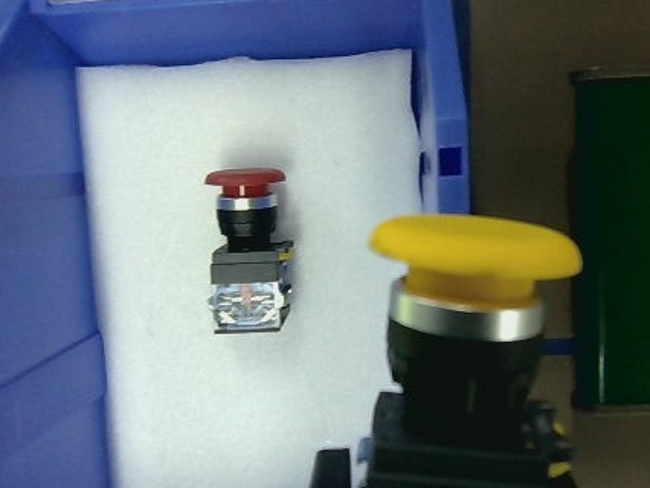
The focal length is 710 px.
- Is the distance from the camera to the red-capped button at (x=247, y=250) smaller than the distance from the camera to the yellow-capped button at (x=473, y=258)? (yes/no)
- no
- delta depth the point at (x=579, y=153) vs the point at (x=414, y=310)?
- 19.5 cm
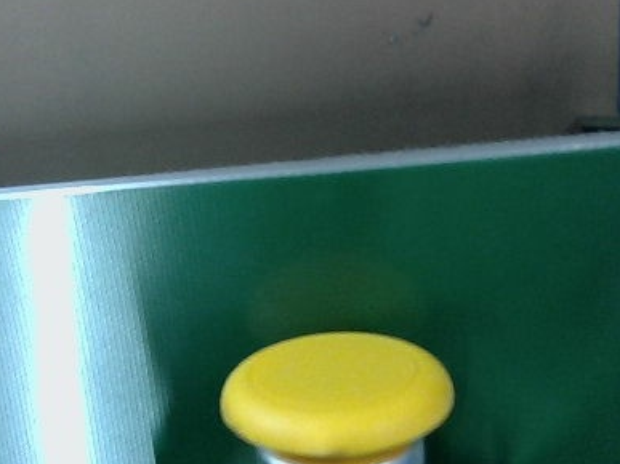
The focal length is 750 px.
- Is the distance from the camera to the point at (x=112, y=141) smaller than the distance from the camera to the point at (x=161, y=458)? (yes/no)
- no
